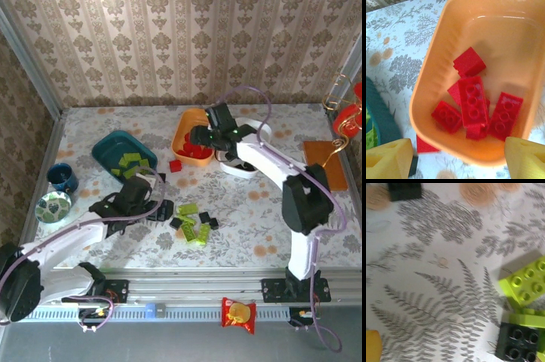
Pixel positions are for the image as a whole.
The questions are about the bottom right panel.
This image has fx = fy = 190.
What's the distance between the gripper's fingertips and the lime lego at pixel 535,278?

roughly 4.5 inches

